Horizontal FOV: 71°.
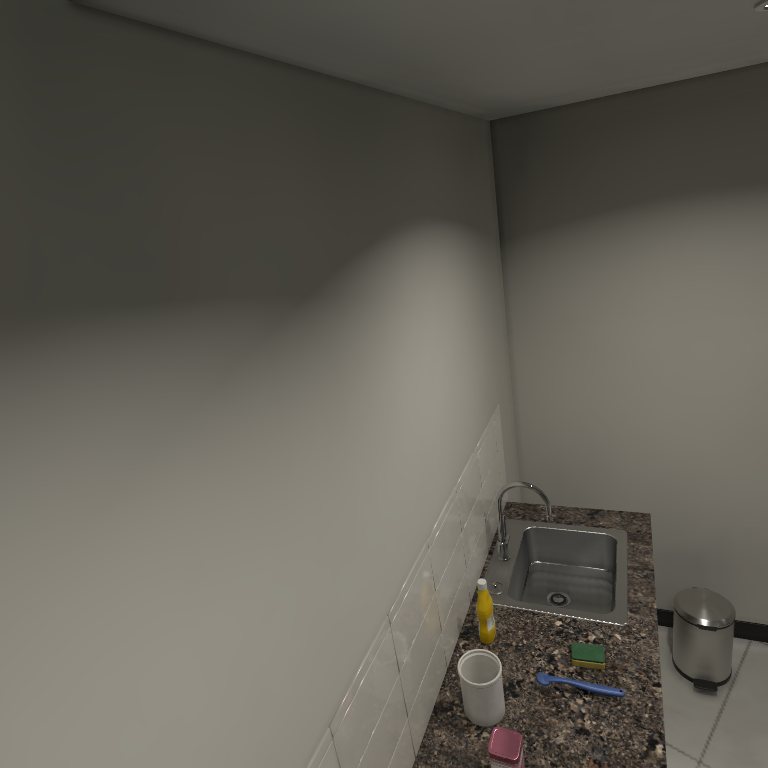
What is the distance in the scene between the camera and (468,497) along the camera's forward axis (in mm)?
1968

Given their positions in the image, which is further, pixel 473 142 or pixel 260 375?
pixel 473 142

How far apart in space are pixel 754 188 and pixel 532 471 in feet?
5.185

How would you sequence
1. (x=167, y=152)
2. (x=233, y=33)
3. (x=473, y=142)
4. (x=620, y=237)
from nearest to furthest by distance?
1. (x=167, y=152)
2. (x=233, y=33)
3. (x=473, y=142)
4. (x=620, y=237)

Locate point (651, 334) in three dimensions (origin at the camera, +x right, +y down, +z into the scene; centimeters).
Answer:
(118.7, -22.0, 239.2)

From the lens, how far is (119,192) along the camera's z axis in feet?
2.075

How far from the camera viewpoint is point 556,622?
6.035 ft

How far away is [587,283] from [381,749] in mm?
1972

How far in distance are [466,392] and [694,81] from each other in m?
1.451

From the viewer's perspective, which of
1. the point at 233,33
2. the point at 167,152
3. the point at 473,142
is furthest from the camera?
the point at 473,142

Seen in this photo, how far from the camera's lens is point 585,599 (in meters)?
2.143

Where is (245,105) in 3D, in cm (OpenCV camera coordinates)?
(-21.7, -43.5, 84.3)

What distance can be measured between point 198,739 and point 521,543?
1763 mm

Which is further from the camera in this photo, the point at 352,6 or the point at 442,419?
the point at 442,419

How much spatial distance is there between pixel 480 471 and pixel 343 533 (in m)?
1.111

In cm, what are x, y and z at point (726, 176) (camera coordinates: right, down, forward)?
(132.6, -80.3, 208.6)

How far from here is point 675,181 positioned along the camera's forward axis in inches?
84.87

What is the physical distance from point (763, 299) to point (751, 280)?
9.3cm

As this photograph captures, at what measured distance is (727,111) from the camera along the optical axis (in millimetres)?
2015

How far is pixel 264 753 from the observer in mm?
874

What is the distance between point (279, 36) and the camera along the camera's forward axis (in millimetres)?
801

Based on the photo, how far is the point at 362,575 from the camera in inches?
47.16

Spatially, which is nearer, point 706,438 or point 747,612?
point 706,438
